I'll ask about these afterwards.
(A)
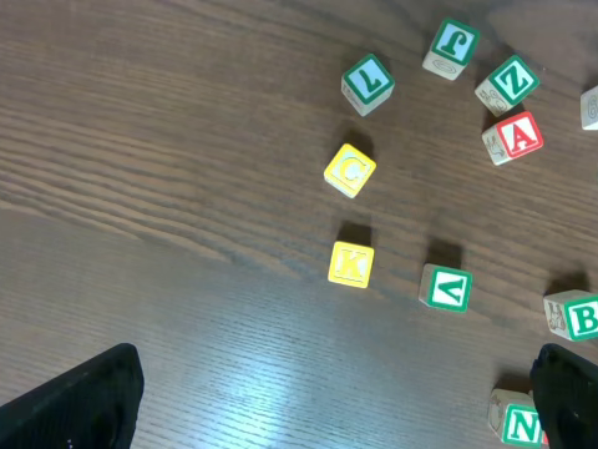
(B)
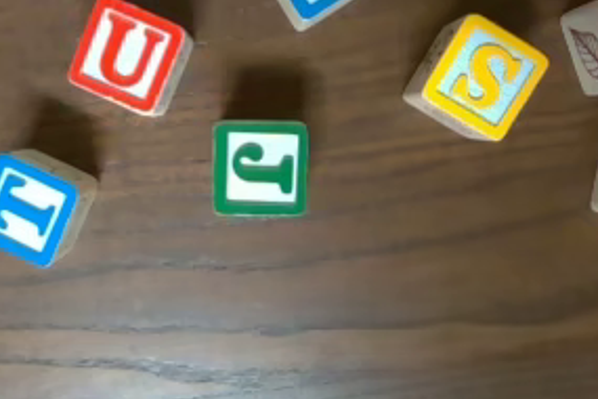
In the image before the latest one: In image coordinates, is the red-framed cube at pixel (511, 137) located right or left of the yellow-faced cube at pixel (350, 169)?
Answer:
Right
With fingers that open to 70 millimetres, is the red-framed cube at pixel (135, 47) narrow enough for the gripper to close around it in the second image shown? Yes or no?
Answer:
Yes
